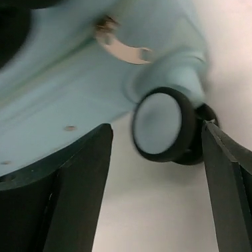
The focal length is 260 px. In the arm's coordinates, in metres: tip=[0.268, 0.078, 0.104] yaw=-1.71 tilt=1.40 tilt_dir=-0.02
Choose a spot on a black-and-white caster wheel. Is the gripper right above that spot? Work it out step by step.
Black-and-white caster wheel: at (159, 125)
Spot straight below the gripper: (184, 142)
Offset right in the image ≈ -0.017 m
Offset up in the image ≈ 0.014 m
Image right, in the arm's axes = (cos(yaw), sin(yaw)) = (cos(-1.71), sin(-1.71)) = (-0.139, -0.990)
Image up, in the arm's axes = (-sin(yaw), cos(yaw)) = (0.990, -0.139)
Move = offset right × image right + offset up × image up = -0.017 × (-0.139, -0.990) + 0.014 × (0.990, -0.139) = (0.016, 0.015) m
Goal = tip + move = (0.268, 0.078) + (0.016, 0.015) = (0.284, 0.093) m
Distance to move = √(0.016² + 0.015²) = 0.022 m
Lined up (within 0.02 m)? 0.022 ≥ 0.02, so no
